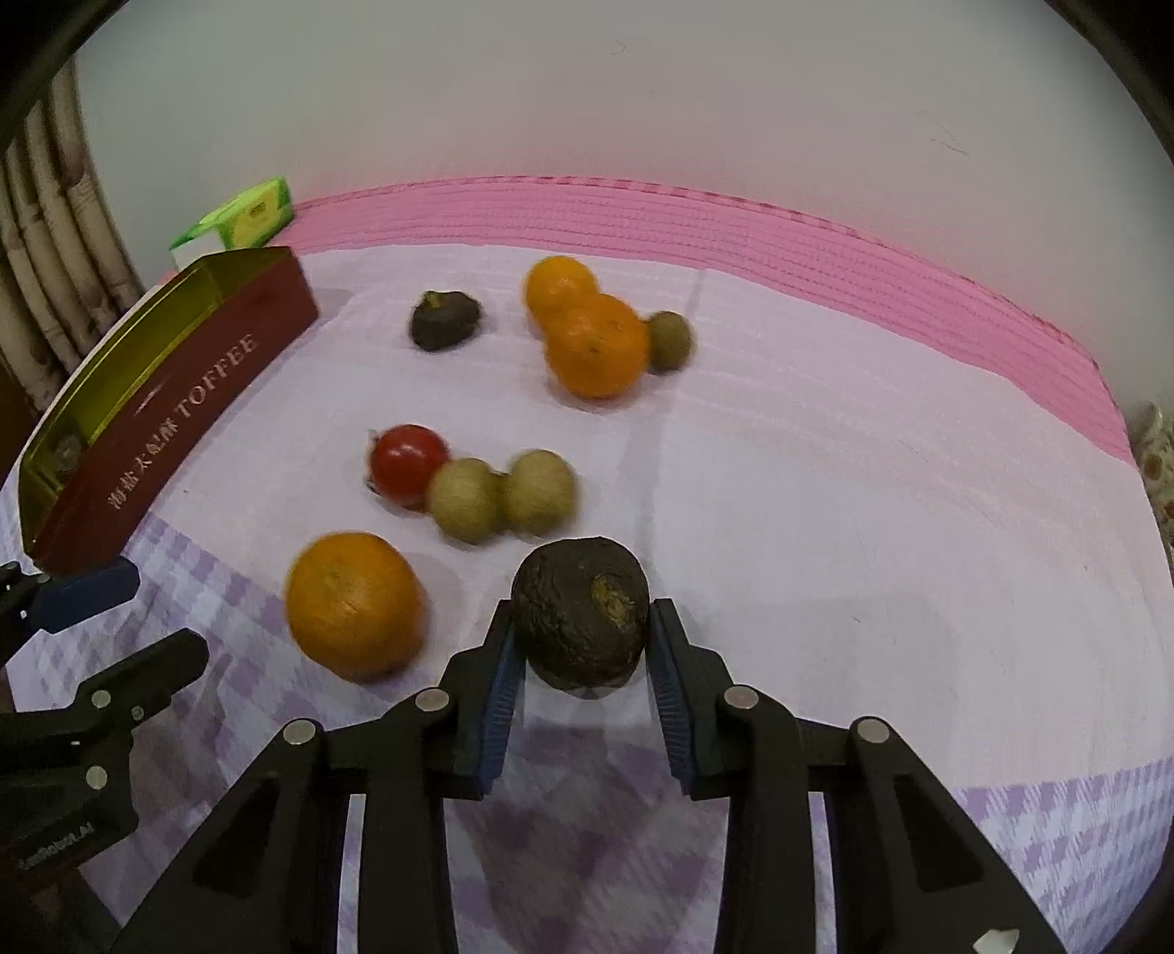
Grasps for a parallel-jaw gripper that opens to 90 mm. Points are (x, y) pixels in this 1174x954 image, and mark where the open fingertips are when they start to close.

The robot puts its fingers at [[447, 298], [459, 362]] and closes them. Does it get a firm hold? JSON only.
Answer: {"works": true}

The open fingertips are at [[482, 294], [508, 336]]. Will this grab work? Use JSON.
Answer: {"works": false, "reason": "slips"}

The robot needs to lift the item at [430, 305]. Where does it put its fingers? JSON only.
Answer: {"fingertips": [[379, 352], [507, 299]]}

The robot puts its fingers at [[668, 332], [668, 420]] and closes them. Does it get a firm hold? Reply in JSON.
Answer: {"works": false, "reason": "slips"}

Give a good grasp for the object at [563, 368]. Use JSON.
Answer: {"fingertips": [[533, 350], [666, 387]]}

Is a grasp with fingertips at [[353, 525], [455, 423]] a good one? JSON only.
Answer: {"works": true}

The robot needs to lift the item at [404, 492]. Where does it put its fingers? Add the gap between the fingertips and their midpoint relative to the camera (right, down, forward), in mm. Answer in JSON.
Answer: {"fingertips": [[358, 492], [597, 509]], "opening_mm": 85, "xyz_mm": [-38, 0, 145]}

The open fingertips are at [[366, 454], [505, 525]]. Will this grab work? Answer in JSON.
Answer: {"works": false, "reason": "misses"}

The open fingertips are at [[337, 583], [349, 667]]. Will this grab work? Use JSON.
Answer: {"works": false, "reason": "too_narrow"}

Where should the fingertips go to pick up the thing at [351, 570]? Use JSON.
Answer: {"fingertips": [[310, 698], [426, 536]]}

